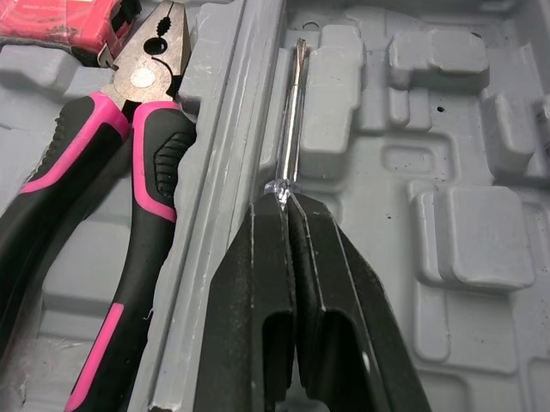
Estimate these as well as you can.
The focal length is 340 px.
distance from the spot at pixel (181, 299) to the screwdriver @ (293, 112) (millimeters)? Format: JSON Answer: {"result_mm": 71}
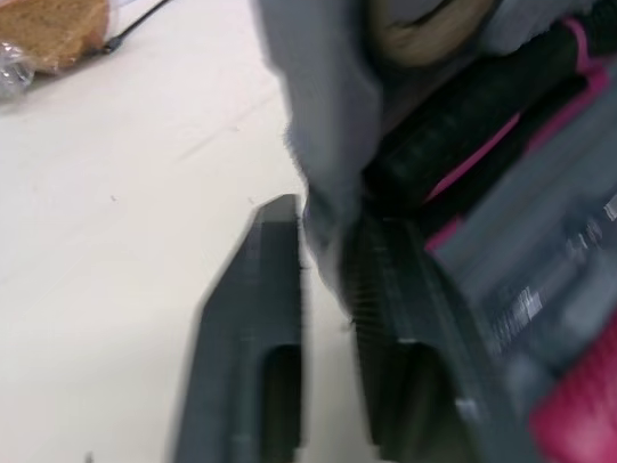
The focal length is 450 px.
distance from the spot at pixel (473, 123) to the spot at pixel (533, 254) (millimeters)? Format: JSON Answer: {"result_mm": 73}
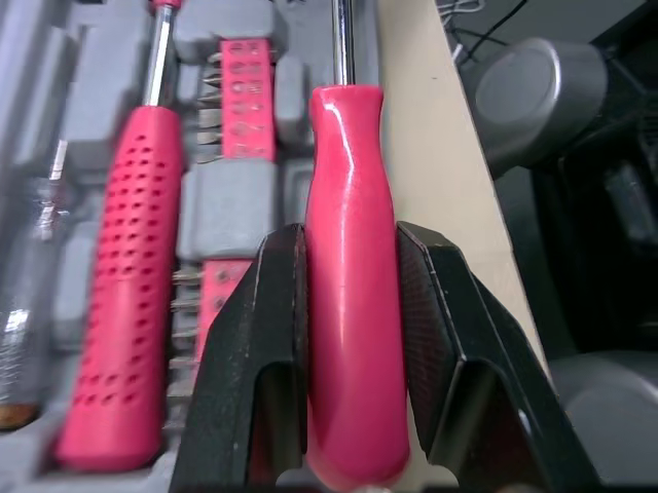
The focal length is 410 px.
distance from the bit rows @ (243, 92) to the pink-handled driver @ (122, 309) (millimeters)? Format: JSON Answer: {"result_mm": 69}
